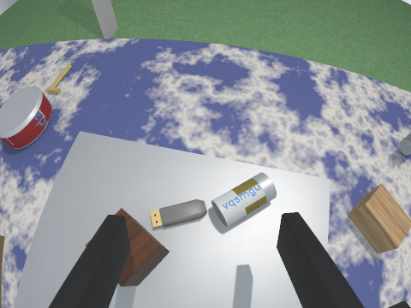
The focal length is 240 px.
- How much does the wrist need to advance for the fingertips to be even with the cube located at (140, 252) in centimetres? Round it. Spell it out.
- Two centimetres
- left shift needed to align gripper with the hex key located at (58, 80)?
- Yes
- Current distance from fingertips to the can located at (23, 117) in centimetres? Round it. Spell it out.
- Twenty-six centimetres
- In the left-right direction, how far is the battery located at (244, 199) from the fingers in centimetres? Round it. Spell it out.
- Three centimetres to the right
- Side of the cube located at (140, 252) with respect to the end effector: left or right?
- Left
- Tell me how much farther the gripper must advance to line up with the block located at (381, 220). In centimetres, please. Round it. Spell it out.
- Three centimetres
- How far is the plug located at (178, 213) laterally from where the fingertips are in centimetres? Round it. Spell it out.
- Two centimetres to the left
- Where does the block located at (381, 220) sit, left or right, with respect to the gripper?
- Right
